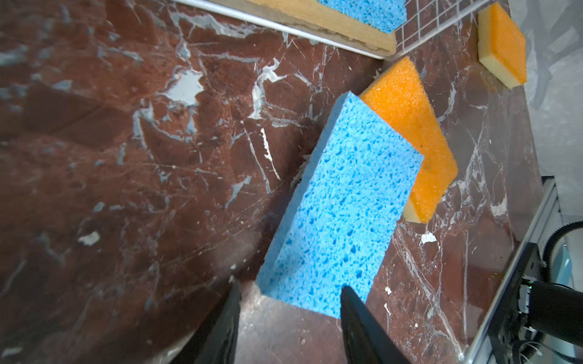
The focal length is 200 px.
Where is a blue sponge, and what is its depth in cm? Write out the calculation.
Position in the image: (331, 241)
Edge pixels: (303, 307), (383, 120)
Size in the image = sqrt((383 - 303)^2 + (307 - 120)^2) = 203 px
Real size: about 11.9 cm
Depth = focal length * real size / size in the image = 200 * 11.9 / 203 = 11.7 cm
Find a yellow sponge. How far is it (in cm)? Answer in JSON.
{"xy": [501, 37], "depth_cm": 27.8}
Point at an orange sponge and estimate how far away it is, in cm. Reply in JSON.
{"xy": [395, 96], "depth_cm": 16.2}
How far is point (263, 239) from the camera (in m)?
0.12
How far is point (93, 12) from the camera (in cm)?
9.1
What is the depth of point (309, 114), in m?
0.15
